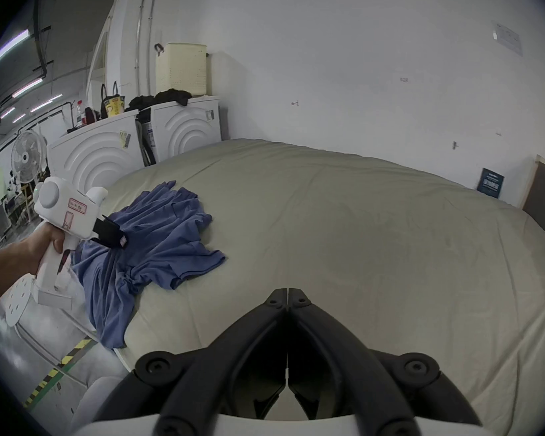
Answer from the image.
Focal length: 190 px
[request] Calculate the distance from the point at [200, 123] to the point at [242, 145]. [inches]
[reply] Straight line: 16.1 inches.
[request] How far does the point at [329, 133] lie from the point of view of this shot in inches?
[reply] 40.6 inches from the camera.
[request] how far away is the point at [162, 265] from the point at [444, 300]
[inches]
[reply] About 20.0 inches.
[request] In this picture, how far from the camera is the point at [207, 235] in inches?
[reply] I'd estimate 16.0 inches.
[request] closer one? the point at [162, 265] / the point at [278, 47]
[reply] The closer one is the point at [162, 265].
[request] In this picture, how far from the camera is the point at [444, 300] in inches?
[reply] 8.3 inches from the camera.
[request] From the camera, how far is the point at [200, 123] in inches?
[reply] About 46.2 inches from the camera.
